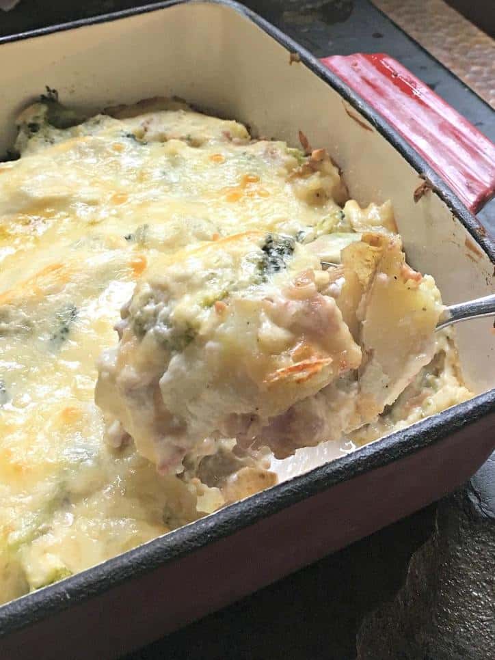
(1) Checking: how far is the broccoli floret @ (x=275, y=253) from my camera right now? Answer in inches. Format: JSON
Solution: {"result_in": 13.8}
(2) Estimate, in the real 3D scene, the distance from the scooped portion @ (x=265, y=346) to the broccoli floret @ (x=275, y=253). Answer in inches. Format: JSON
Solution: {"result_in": 1.7}
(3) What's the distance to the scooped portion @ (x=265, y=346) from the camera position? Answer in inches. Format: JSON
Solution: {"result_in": 12.6}
